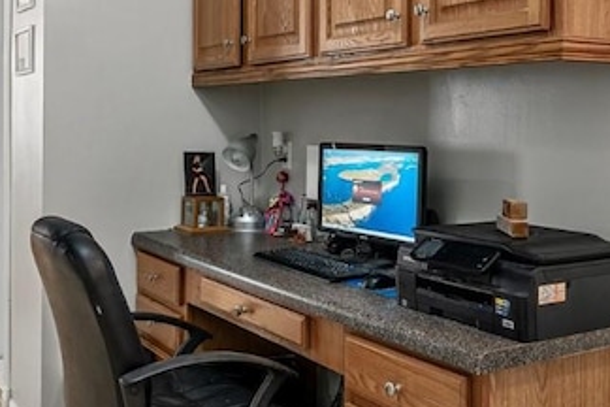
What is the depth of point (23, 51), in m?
3.320
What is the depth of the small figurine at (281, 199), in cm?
323.2
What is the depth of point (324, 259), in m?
2.453
